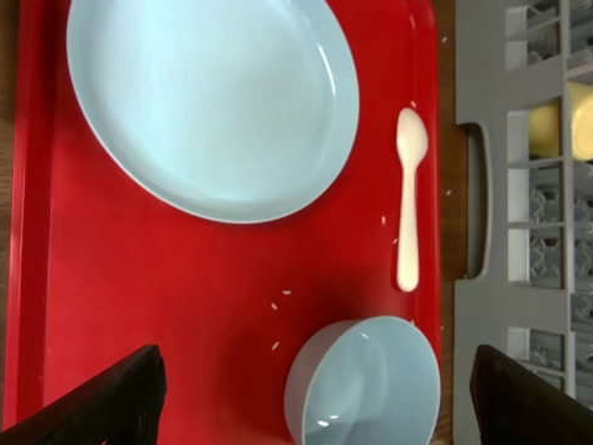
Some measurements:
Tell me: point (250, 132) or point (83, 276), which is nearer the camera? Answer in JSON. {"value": "point (83, 276)"}
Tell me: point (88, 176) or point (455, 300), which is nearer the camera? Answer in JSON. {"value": "point (88, 176)"}
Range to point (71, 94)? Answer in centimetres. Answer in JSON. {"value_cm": 22.4}
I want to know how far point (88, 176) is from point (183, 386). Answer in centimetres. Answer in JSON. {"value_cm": 13.4}
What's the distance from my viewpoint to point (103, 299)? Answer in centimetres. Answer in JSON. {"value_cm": 22.7}
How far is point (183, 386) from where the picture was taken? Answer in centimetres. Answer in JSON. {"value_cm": 24.5}
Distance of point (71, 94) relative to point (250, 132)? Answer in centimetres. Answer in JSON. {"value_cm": 10.3}
